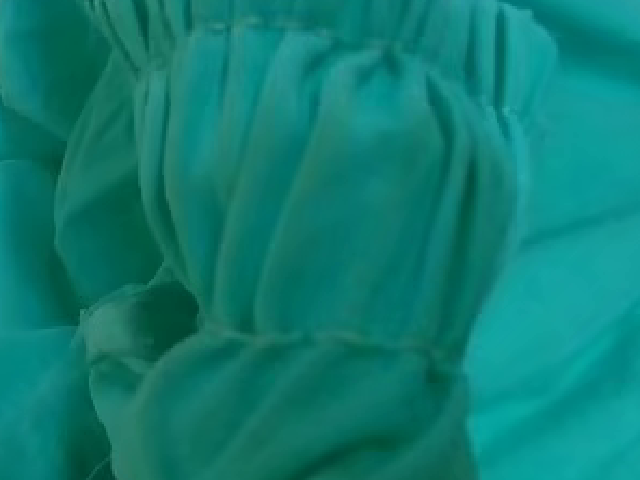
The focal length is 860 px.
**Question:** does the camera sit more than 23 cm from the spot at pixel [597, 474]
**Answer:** no

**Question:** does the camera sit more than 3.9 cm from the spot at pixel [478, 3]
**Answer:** yes

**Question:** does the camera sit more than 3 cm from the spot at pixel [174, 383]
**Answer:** yes

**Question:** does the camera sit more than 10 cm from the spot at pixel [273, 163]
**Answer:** no

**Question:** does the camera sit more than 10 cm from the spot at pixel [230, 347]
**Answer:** no

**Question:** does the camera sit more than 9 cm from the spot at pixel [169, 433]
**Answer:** no

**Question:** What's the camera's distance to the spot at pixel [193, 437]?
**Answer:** 5.9 cm

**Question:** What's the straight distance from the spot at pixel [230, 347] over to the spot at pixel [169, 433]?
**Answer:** 0.7 cm

